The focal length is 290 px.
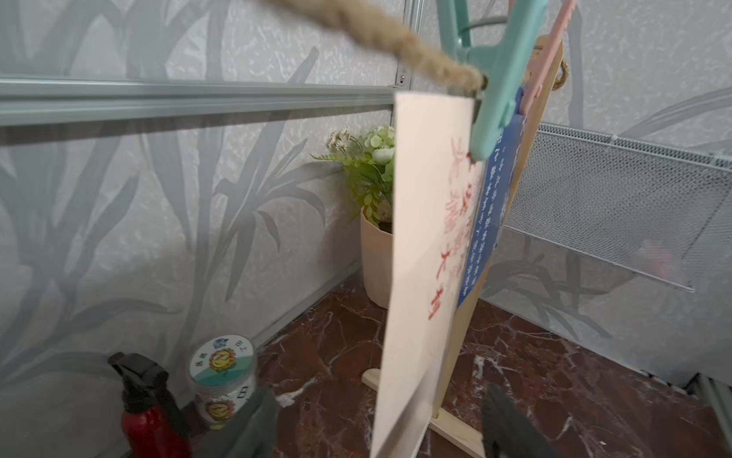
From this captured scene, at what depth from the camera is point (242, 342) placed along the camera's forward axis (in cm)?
42.2

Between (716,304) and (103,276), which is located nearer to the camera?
(103,276)

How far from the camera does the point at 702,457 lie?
16.68 inches

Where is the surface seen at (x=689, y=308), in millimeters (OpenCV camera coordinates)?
(617, 142, 533)

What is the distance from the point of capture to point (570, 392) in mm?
500

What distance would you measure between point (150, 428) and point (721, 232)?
0.821 meters

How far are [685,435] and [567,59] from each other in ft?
2.052

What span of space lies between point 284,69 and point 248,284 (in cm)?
33.0

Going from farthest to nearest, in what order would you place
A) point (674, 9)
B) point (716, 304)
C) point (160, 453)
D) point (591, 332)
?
point (591, 332), point (716, 304), point (674, 9), point (160, 453)

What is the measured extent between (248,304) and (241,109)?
315mm

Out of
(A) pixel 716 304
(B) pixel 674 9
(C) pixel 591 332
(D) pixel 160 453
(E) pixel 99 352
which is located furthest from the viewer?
(C) pixel 591 332

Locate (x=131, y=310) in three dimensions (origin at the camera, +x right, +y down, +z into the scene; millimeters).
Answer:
(-287, 94, 374)

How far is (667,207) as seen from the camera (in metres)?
0.487

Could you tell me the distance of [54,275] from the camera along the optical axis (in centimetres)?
30.3

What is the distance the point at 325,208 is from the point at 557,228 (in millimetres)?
497

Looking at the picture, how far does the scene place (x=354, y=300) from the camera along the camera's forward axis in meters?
0.644

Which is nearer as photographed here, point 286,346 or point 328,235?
point 286,346

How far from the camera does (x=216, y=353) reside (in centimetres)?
40.4

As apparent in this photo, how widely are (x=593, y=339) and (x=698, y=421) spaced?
19.5 cm

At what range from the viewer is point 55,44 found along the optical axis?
256 millimetres

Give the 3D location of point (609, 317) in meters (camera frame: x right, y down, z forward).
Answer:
(0.531, 0.181, 0.616)

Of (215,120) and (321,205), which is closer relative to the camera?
(215,120)

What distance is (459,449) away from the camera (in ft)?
1.339
